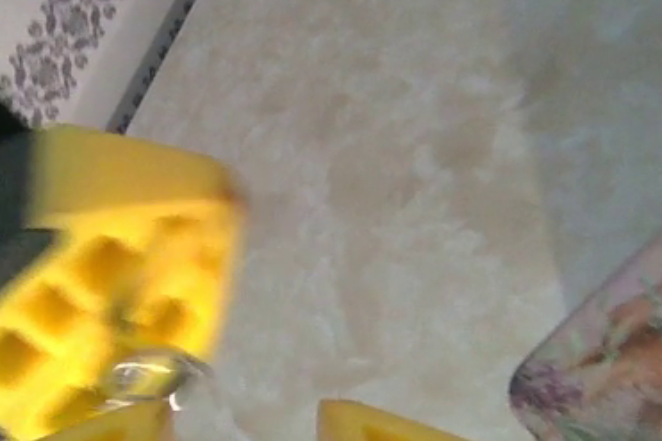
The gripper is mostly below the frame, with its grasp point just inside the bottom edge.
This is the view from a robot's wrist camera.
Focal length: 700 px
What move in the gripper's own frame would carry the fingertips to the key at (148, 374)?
1.8 cm to the left; 2.3 cm down; 3.7 cm forward
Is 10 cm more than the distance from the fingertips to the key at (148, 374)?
yes
